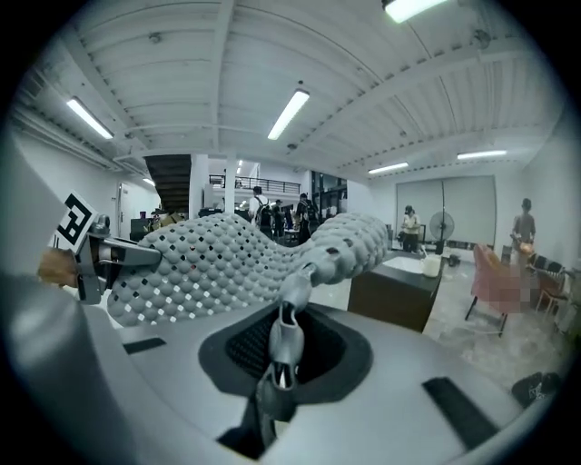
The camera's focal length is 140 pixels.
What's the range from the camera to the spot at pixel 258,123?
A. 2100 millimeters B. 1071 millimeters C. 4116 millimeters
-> A
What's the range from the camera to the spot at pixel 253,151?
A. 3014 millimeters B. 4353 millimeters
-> A
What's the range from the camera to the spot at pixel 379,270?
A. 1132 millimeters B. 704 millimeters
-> B
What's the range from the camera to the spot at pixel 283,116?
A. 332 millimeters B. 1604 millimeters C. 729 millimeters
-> B
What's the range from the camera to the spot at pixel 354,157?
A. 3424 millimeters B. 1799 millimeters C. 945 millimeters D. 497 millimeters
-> A
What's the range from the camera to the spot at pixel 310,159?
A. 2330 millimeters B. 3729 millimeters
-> B
